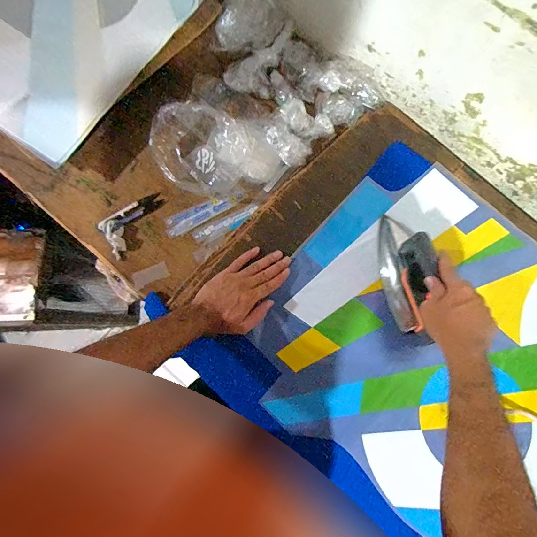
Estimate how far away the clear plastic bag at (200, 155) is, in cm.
60.0
